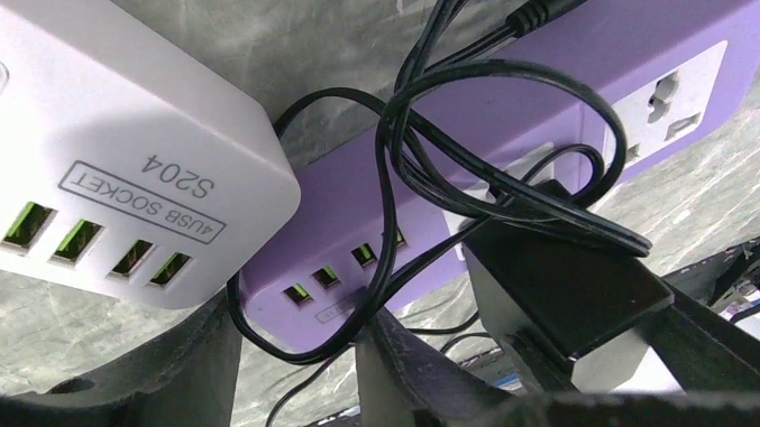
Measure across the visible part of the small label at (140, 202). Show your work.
Physical span ≈ 3.3 cm
Endpoints: (67, 173), (218, 234)
Span in the image = √((218 - 67)² + (234 - 173)²) = 163 px
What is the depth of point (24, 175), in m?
0.082
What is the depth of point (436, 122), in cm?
13.0
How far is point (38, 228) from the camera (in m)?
0.095
